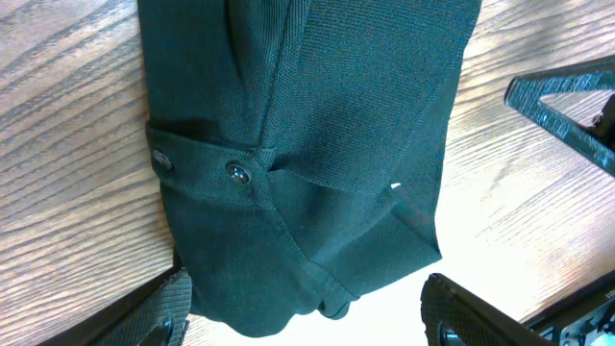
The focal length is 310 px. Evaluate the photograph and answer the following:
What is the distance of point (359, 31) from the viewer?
0.113m

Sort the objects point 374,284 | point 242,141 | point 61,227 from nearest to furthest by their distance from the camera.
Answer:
point 242,141 < point 61,227 < point 374,284

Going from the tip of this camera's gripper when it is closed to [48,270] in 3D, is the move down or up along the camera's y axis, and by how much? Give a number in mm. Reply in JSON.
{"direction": "down", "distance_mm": 26}

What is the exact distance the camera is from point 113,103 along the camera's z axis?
6.62 inches

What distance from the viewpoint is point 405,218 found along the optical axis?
0.235 m

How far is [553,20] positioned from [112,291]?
0.376 meters

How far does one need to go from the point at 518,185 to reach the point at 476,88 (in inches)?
4.72

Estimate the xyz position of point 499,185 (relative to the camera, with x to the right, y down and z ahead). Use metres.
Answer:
(0.177, 0.010, 0.287)

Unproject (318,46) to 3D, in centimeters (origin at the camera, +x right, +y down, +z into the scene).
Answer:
(0.4, -4.5, 11.1)

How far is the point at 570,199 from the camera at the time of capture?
33.1 cm

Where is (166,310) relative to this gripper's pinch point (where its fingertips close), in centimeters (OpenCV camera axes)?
(-3.6, 0.2, -1.5)

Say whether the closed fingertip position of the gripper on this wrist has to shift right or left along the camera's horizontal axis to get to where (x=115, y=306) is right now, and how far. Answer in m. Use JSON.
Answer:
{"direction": "left", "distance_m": 0.041}

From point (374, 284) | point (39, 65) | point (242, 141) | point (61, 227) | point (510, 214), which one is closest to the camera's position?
point (242, 141)

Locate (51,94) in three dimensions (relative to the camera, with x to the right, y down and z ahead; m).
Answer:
(-0.132, -0.041, 0.158)

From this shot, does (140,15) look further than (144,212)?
No

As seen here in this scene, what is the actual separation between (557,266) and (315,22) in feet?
1.425

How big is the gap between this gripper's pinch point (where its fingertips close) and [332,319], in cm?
19.9

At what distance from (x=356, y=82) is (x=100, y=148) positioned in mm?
148

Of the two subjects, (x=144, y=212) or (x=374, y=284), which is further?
(x=374, y=284)

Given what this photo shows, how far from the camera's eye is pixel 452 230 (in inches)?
11.42

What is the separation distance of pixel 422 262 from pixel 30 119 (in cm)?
27.7

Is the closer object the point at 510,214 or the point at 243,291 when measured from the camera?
the point at 243,291

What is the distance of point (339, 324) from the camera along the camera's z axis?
0.290 metres

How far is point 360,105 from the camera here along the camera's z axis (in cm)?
12.6

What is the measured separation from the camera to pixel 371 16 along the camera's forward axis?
11.3 cm

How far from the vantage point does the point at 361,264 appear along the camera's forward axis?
22.6 cm
